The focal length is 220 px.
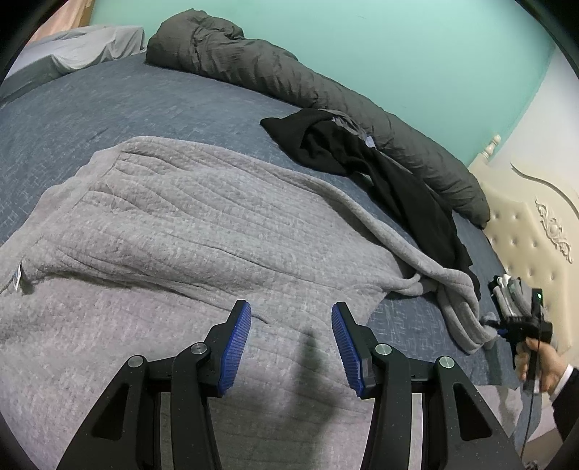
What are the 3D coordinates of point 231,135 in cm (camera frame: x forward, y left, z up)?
(34.2, 10.1, 19.2)

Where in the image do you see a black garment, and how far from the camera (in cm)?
(380, 170), 42.8 cm

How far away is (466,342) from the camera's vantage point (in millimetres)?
274

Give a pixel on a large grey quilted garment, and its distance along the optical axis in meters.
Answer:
(173, 231), 0.154 meters

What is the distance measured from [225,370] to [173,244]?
97 mm

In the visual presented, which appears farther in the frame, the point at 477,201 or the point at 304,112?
the point at 477,201

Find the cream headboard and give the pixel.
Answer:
[532,231]

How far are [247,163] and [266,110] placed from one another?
1.148 feet

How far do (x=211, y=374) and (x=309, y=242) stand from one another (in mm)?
188

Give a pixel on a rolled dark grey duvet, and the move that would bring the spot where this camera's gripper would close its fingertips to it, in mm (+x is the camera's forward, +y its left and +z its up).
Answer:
(289, 82), offset (439, 3, 551)

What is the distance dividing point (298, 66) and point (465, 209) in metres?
0.976

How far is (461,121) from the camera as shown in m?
0.867

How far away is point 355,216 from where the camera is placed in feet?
0.985

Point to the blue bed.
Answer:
(108,101)

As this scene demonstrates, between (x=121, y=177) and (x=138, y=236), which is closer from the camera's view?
(x=138, y=236)

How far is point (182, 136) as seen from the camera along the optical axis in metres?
0.284

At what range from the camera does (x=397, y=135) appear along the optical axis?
710 mm

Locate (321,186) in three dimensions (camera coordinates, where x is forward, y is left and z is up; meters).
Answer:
(0.299, -0.043, 0.083)

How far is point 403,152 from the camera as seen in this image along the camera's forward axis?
0.731m

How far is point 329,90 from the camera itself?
61.6 cm

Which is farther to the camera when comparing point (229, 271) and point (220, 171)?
point (220, 171)

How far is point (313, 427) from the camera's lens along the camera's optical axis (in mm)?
120
